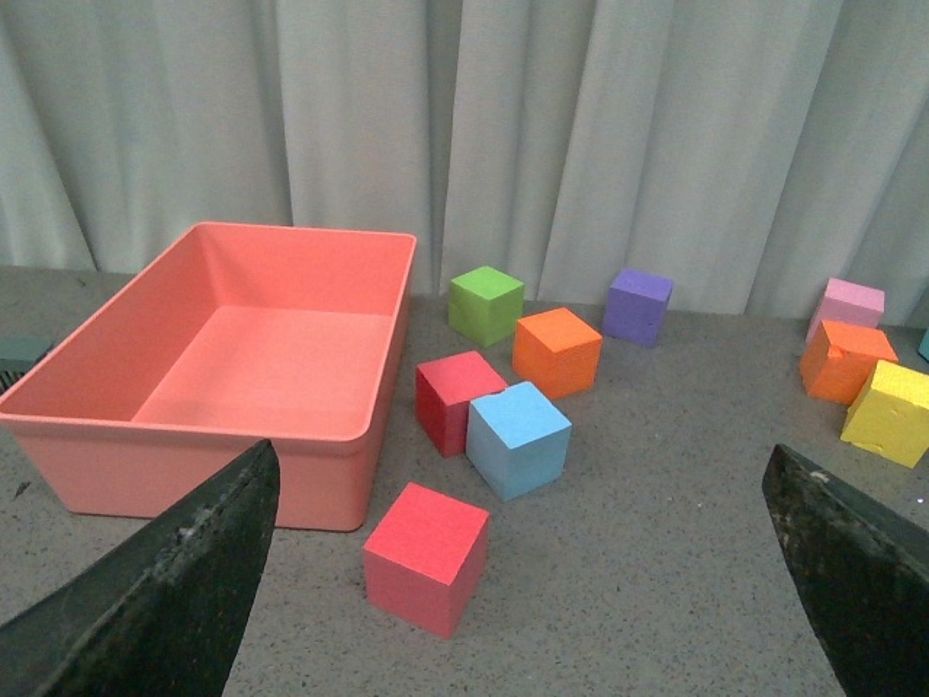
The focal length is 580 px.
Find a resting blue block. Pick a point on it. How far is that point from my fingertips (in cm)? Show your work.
Where the fingertips would meet: pixel (522, 462), depth ≈ 10.2 cm
Resting blue block: pixel (517, 431), depth ≈ 43.0 cm
Forward = object depth - fingertip depth = 43.0 - 10.2 = 32.8 cm
Right of the fingertips ≈ 2.9 cm
Down from the fingertips ≈ 3.7 cm
Distance = sqrt(forward^2 + right^2 + down^2) = sqrt(32.8^2 + 2.9^2 + 3.7^2) = 33.1 cm
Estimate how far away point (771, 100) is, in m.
0.58
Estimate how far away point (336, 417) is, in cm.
52.2
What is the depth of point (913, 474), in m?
0.51
